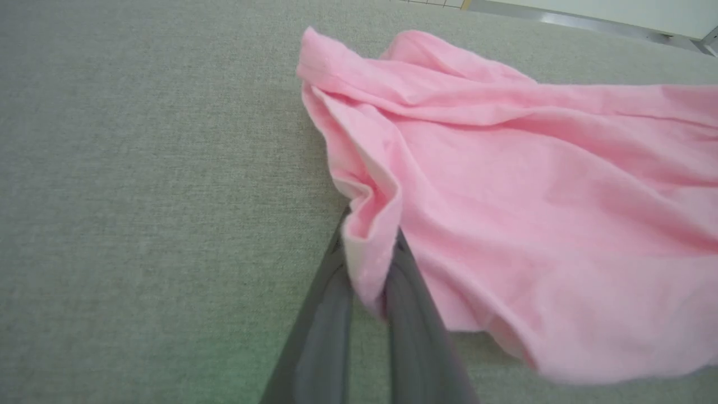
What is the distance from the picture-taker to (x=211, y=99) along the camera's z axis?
158mm

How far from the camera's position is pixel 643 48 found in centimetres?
27.3

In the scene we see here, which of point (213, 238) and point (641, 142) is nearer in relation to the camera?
point (213, 238)

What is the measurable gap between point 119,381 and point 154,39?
200 millimetres

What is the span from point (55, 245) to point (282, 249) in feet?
0.319

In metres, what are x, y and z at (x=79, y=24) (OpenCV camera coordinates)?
(-0.198, -0.120, 0.185)

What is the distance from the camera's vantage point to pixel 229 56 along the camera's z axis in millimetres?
179

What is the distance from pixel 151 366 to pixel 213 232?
0.178 ft

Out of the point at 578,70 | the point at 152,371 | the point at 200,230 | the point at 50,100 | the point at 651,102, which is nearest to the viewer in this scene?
the point at 152,371

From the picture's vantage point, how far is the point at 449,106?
0.527ft

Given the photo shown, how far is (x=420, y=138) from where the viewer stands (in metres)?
0.149

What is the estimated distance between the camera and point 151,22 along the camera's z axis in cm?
19.1

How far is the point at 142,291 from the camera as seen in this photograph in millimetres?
108

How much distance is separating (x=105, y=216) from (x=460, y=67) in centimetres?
20.4

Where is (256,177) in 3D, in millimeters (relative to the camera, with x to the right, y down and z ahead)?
(-49, -7, 136)

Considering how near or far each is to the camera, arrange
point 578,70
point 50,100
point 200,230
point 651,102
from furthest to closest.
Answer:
point 578,70 > point 651,102 > point 50,100 > point 200,230

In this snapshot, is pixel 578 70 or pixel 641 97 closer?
pixel 641 97

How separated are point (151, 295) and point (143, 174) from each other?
59 millimetres

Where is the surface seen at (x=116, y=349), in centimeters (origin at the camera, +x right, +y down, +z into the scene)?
(-9.0, 5.9, 9.8)

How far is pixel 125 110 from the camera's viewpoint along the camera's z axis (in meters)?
0.148

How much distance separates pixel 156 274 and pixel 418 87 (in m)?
0.158

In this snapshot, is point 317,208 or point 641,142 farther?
point 641,142

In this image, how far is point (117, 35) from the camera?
0.593 ft
